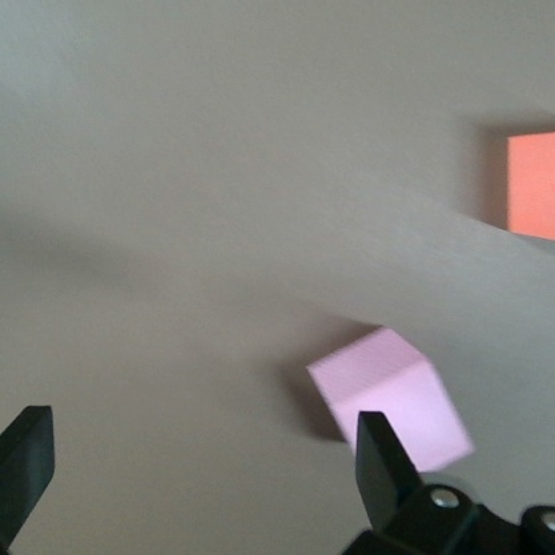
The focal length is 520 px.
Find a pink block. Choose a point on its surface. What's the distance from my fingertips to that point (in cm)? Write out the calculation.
Where the fingertips would meet: at (206, 436), depth: about 16.4 cm
Pink block: at (377, 374), depth: about 29.2 cm
Ahead = object depth - fingertip depth = 29.2 - 16.4 = 12.8 cm
Right of the fingertips: about 8.9 cm
Down from the fingertips: about 1.3 cm
Total distance = sqrt(ahead^2 + right^2 + down^2) = sqrt(12.8^2 + 8.9^2 + 1.3^2) = 15.6 cm
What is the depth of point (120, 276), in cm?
32.0
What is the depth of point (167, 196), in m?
0.316
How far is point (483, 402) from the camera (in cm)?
35.3
